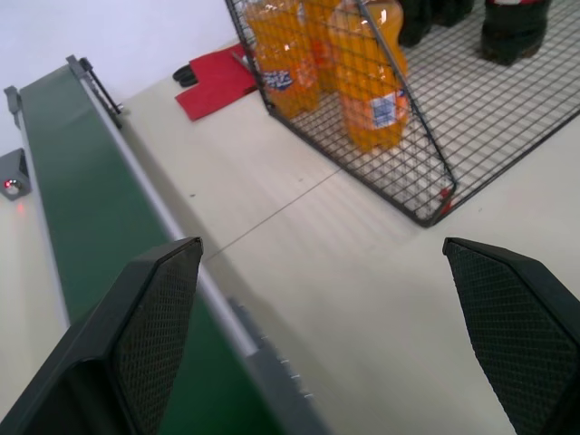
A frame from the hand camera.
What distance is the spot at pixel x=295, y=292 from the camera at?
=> It's about 27.1 centimeters away.
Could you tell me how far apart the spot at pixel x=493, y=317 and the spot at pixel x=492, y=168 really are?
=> roughly 24.5 centimeters
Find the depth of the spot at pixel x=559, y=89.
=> Roughly 32.0 centimeters.
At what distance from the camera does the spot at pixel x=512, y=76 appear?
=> I'd estimate 35.0 centimeters.
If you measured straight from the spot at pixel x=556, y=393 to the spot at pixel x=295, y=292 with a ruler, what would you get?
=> The distance is about 21.6 centimeters.
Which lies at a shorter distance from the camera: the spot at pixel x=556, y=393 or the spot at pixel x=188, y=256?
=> That would be the spot at pixel x=556, y=393.
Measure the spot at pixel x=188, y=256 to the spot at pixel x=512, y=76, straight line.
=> Estimated: 38.6 centimeters.
